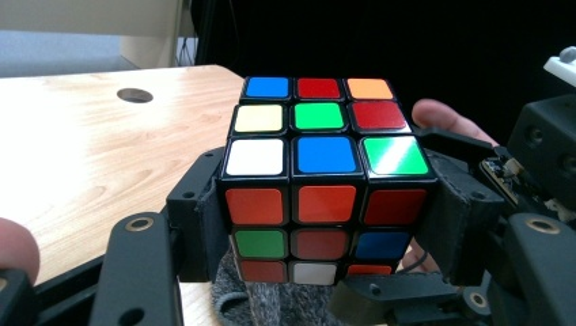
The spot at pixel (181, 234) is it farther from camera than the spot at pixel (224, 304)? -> nope
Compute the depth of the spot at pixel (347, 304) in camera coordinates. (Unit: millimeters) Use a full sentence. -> The spot at pixel (347, 304) sits 106 millimeters from the camera.
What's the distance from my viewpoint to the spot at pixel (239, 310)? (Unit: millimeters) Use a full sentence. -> The spot at pixel (239, 310) appears at a camera distance of 221 millimeters.
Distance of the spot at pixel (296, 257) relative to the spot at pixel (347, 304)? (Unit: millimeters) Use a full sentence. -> The spot at pixel (347, 304) and the spot at pixel (296, 257) sit about 27 millimeters from each other.
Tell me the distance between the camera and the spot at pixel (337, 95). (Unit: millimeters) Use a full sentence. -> Relative to the camera, the spot at pixel (337, 95) sits at a depth of 116 millimeters.
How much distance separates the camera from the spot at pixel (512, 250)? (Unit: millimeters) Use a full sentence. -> The spot at pixel (512, 250) appears at a camera distance of 61 millimeters.
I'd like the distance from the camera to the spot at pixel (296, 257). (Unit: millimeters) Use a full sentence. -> The scene depth at the spot at pixel (296, 257) is 102 millimeters.
